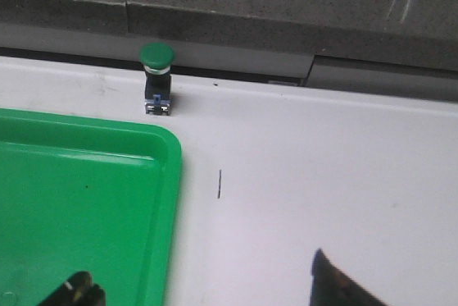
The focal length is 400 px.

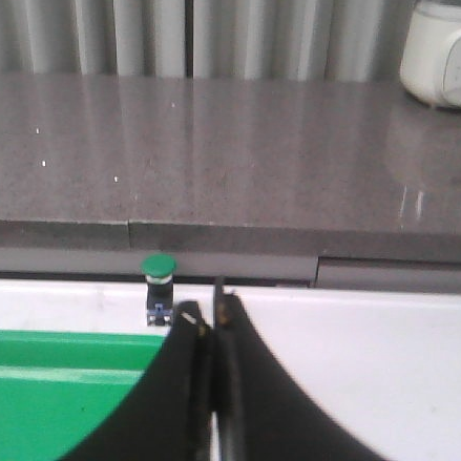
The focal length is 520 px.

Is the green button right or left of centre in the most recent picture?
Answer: left
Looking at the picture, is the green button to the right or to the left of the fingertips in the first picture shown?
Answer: left
